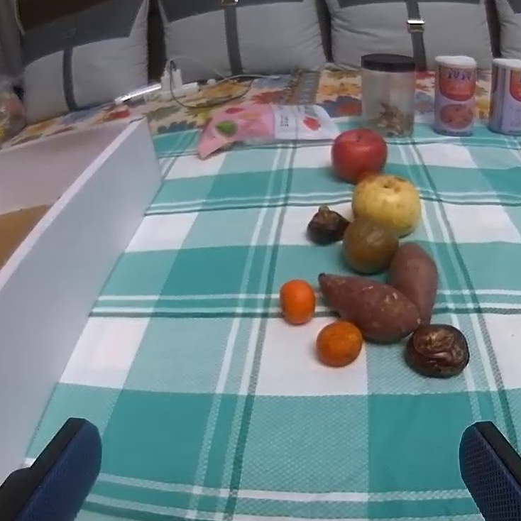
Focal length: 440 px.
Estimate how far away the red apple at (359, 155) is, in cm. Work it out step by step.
Physical size ≈ 6.5 cm
Edge pixels: (331, 155), (387, 155)
Size in the image = 387 - 331 = 56 px
Distance from the camera = focal length · physical size / size in the image = 440 · 6.5 / 56 = 51.1 cm
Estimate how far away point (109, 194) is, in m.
0.415
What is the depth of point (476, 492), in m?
0.097
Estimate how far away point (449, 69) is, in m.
0.536
